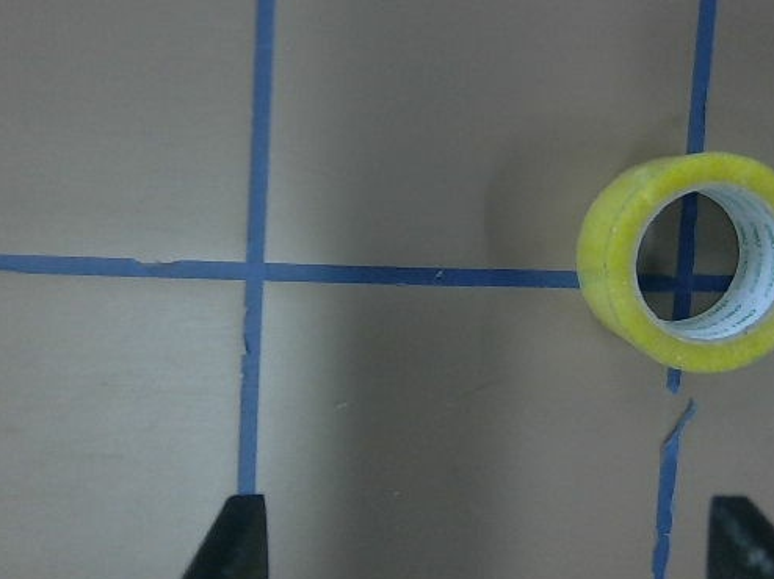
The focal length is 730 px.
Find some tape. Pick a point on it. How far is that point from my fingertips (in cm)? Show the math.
Where the fingertips would meet: pixel (482, 513), depth ≈ 16.0 cm
Tape: pixel (771, 290), depth ≈ 37.5 cm
Forward = object depth − fingertip depth = 37.5 − 16.0 = 21.5 cm
Right of the fingertips ≈ 16.6 cm
Down from the fingertips ≈ -3.8 cm
Straight-line distance = √(forward² + right² + down²) = √(21.5² + 16.6² + (-3.8)²) = 27.4 cm
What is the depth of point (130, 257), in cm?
39.4
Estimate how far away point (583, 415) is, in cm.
41.9
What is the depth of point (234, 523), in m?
0.132
